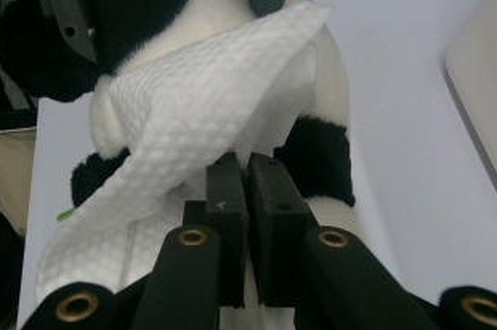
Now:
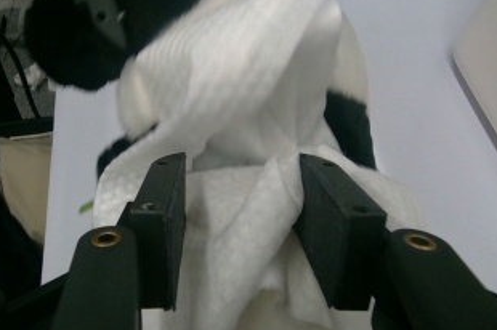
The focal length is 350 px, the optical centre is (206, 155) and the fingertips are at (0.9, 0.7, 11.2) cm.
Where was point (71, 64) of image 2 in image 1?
[45, 76]
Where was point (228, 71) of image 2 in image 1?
[187, 118]
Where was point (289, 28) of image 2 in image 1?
[258, 76]
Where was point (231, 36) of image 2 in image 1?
[197, 80]
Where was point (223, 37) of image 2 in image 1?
[189, 80]
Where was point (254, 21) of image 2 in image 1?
[223, 66]
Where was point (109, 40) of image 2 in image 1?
[81, 56]
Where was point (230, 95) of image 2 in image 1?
[187, 142]
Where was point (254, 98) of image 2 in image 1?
[212, 147]
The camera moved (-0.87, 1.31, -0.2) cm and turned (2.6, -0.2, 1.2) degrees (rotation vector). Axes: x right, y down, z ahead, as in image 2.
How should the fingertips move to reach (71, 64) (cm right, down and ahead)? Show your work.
Same point in image 1: (45, 76)
Lens distortion: small
Without the rotation = (45, 76) rotated by (-2.6, 0.2, -1.2) degrees = (46, 96)
Parallax in y = 96 - 64 = 32 px
Pixels from centre = 96 - 155 = -59 px
Depth = (focal length × move down - pixels from centre × move ahead) / parallax = (350 × 1.31 - (-59) × (-0.2)) / 32 = (458.5 - 11.8) / 32 = 446.7 / 32 = 14.0 cm
Right of the camera = (x - centre x) × depth / focal length = (71 - 206) × 14.0 / 350 = -5.4 cm
Down from the camera = (y - centre y) × depth / focal length = (64 - 155) × 14.0 / 350 = -3.6 cm
From the fingertips = (right, down, depth) - fingertips = (-5.4, -3.6, 14.0) - (0.9, 0.7, 11.2) = (-6.3, -4.3, 2.8) cm
Between the fingers? no
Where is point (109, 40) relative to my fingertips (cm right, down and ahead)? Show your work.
Same point in image 1: (81, 56)
Lens distortion: small
Without the rotation = (81, 56) rotated by (-2.6, 0.2, -1.2) degrees = (82, 76)
Parallax in y = 76 - 40 = 36 px
Pixels from centre = 76 - 155 = -79 px
Depth = (focal length × move down - pixels from centre × move ahead) / parallax = (350 × 1.31 - (-79) × (-0.2)) / 36 = (458.5 - 15.8) / 36 = 442.7 / 36 = 12.3 cm
Right of the camera = (x - centre x) × depth / focal length = (109 - 206) × 12.3 / 350 = -3.4 cm
Down from the camera = (y - centre y) × depth / focal length = (40 - 155) × 12.3 / 350 = -4.0 cm
From the fingertips = (right, down, depth) - fingertips = (-3.4, -4.0, 12.3) - (0.9, 0.7, 11.2) = (-4.3, -4.7, 1.1) cm
Between the fingers? no
